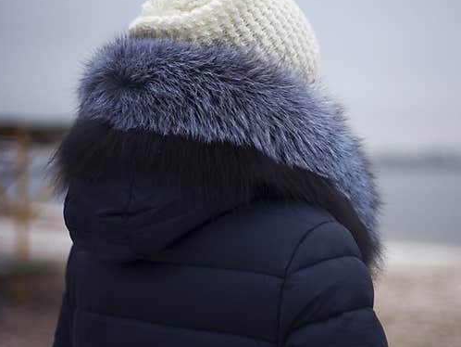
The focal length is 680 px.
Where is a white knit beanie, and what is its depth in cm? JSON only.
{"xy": [230, 15], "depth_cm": 90.6}
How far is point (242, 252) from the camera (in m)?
0.810
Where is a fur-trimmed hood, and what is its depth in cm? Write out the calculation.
Location: (219, 132)
Edge pixels: (80, 90), (372, 179)
Size in pixels = √((372 − 80)² + (179 − 90)²) = 305 px
Real size ≈ 38.4 cm
Distance from the camera = focal length × real size ÷ size in pixels = 680 × 38.4 ÷ 305 = 85.6 cm
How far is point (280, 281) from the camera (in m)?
0.793
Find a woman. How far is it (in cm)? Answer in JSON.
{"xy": [217, 204], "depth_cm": 81.0}
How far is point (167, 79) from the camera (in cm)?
85.5
